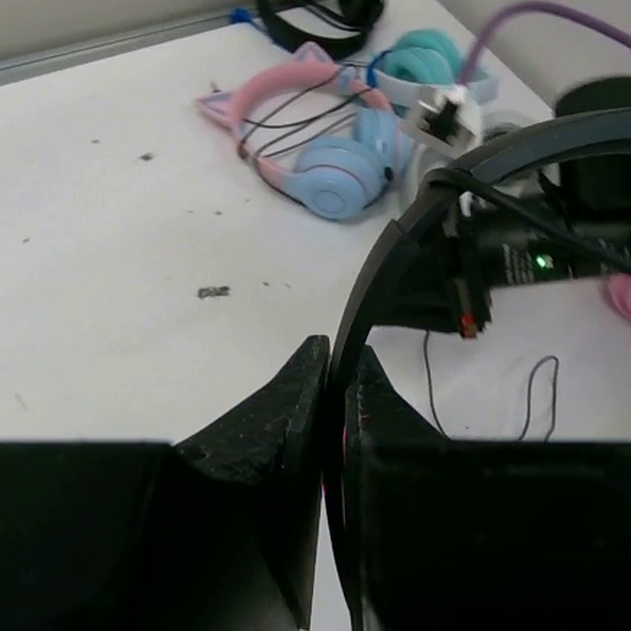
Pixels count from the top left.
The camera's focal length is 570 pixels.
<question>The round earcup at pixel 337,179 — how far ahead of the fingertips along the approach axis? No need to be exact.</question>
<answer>34 centimeters.</answer>
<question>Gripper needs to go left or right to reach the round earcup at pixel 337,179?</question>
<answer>Left.</answer>
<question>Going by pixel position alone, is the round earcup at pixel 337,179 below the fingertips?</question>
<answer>No.</answer>
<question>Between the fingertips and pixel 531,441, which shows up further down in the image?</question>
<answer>Pixel 531,441.</answer>
